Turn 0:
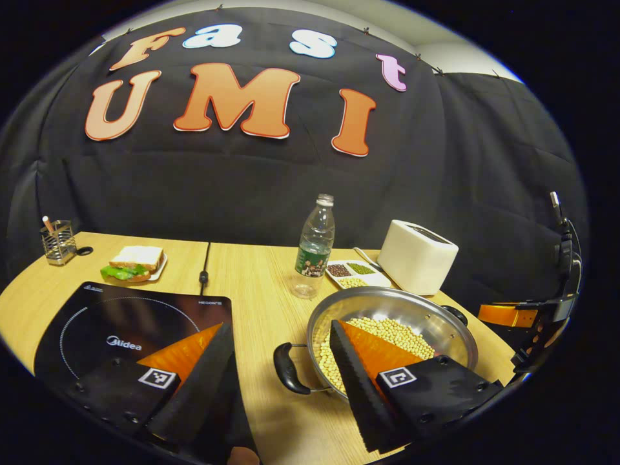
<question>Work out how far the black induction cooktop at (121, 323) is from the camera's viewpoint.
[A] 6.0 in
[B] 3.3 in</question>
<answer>[A] 6.0 in</answer>
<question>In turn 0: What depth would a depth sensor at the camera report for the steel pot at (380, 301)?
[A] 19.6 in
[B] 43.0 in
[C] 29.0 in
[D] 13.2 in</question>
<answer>[D] 13.2 in</answer>
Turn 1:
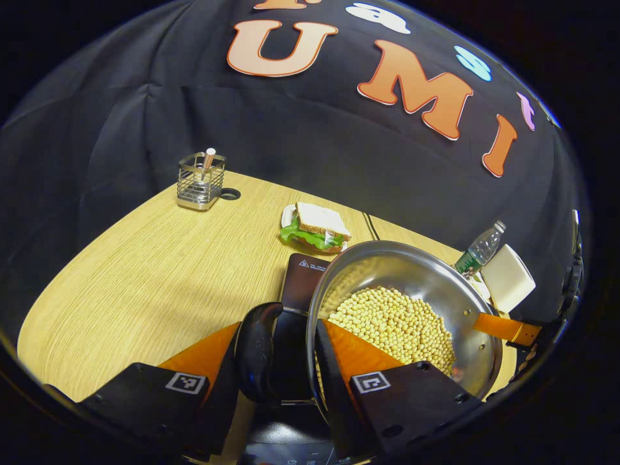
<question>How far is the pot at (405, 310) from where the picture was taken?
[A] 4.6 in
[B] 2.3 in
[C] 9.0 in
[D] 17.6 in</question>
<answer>[C] 9.0 in</answer>
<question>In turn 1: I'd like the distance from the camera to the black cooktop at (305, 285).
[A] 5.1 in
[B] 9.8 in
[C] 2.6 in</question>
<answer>[B] 9.8 in</answer>
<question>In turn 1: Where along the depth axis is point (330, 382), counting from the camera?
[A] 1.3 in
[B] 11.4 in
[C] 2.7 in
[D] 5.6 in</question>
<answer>[C] 2.7 in</answer>
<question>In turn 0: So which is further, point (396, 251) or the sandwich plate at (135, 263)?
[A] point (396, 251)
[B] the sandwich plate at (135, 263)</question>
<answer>[A] point (396, 251)</answer>
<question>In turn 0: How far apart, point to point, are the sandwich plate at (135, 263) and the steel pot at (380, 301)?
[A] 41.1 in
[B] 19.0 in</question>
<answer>[B] 19.0 in</answer>
